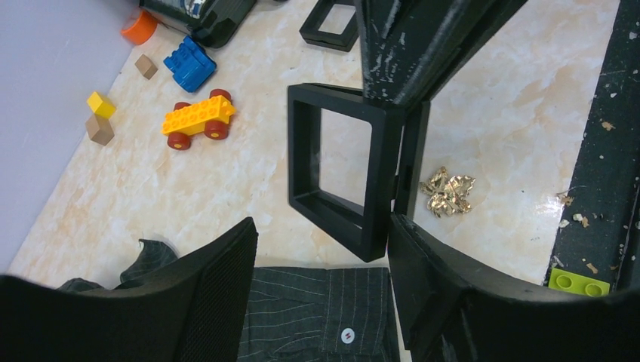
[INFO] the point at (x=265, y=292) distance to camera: 30.0 cm.
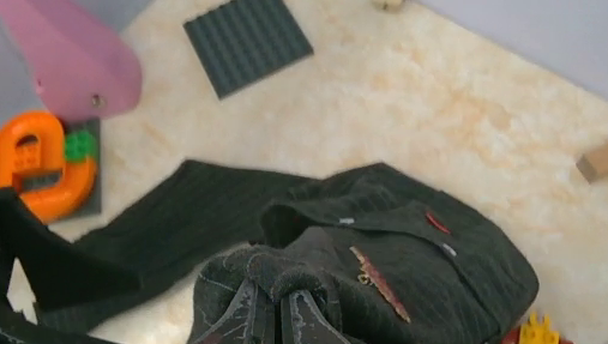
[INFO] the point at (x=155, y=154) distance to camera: 61.2 cm.
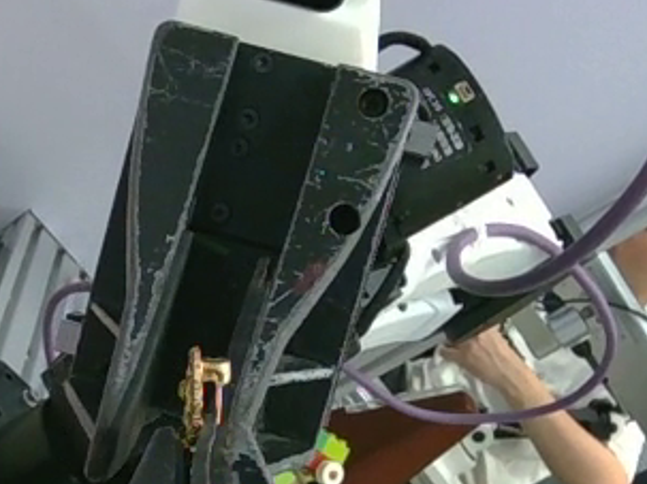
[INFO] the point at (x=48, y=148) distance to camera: 76.6 cm.
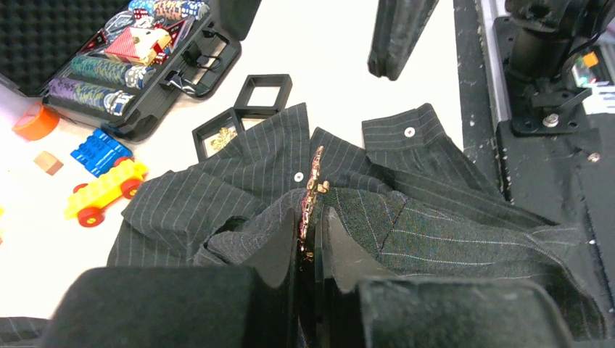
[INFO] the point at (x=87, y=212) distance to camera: 40.2 cm.
